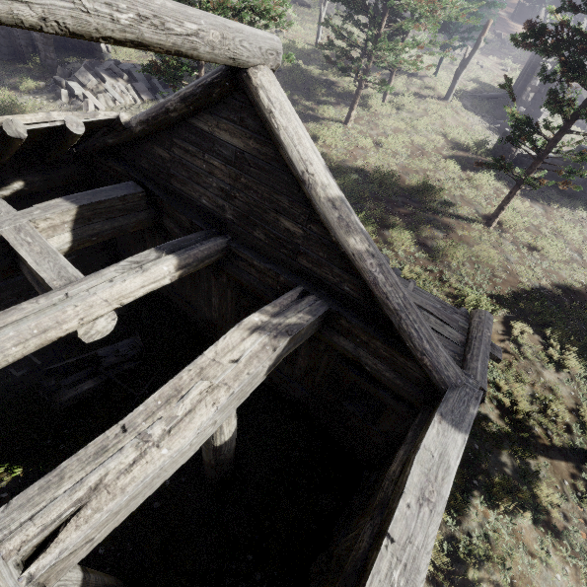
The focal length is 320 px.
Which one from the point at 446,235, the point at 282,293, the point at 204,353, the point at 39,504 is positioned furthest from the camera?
the point at 446,235

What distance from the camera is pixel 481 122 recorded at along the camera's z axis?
2401 centimetres

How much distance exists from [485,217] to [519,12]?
229 feet

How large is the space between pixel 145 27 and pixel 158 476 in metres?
4.12

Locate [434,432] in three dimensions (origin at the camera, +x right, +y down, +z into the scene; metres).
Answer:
(1.56, 1.54, 3.56)

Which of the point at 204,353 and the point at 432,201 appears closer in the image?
the point at 204,353

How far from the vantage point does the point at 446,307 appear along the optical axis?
6.13 m

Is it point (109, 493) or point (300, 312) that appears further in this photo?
point (300, 312)

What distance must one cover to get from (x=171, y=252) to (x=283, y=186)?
2.05 meters

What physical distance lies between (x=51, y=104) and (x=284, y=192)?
1831 cm

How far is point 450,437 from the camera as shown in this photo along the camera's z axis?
355 cm

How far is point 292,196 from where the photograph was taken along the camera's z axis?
14.8 ft

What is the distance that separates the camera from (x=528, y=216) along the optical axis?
16.7 meters

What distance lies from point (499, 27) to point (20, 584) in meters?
73.3

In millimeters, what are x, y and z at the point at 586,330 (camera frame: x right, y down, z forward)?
(10709, 1329, 11857)

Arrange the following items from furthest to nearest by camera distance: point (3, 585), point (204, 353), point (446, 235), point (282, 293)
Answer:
point (446, 235) > point (282, 293) > point (204, 353) > point (3, 585)

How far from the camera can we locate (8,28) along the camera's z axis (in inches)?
732

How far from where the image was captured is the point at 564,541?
690 centimetres

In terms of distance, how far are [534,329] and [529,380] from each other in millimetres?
2445

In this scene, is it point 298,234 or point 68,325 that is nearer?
point 68,325

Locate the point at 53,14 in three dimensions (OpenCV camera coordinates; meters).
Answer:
(-1.85, -2.15, 2.38)

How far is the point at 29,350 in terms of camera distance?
3.51 metres

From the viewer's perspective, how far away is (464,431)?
3.65 meters
